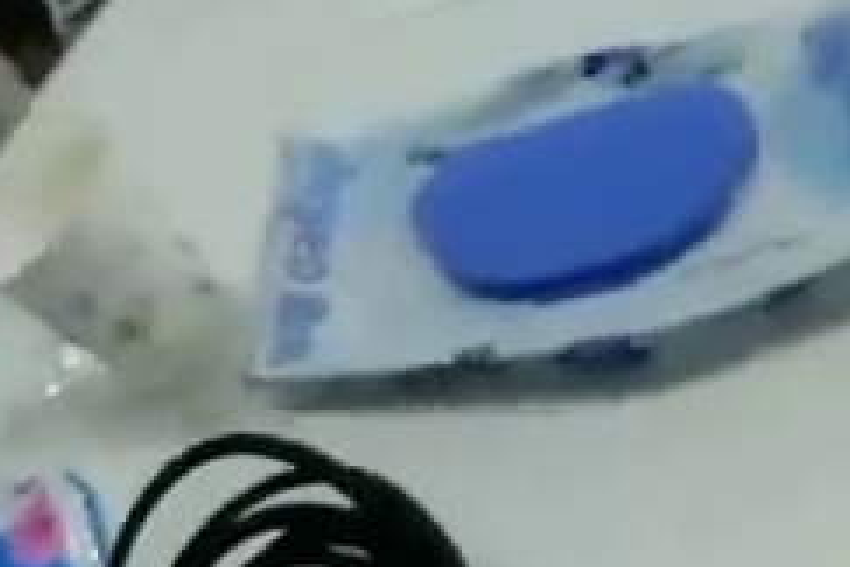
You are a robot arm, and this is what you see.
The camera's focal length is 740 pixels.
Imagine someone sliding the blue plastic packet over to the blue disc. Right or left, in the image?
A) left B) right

B

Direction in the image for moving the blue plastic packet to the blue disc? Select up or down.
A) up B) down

A

